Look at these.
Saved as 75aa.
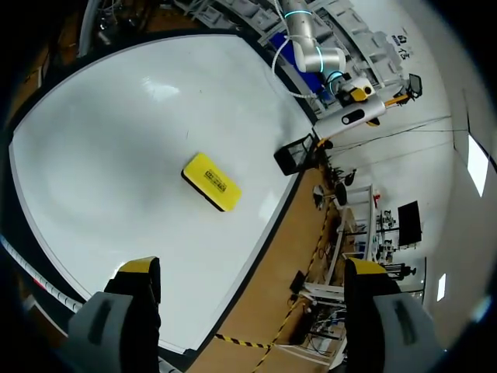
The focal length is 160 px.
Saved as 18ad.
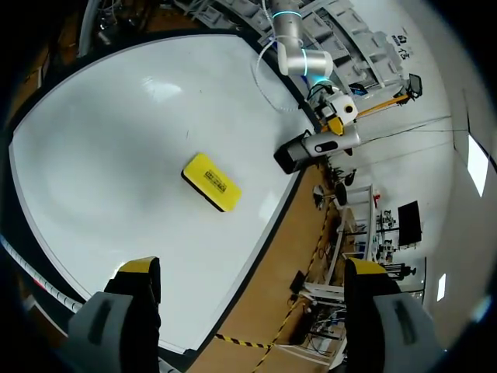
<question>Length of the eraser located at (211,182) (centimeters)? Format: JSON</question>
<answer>{"estimate_cm": 11.2}</answer>
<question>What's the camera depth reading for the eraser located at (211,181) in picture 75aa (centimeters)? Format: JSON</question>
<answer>{"estimate_cm": 27.1}</answer>
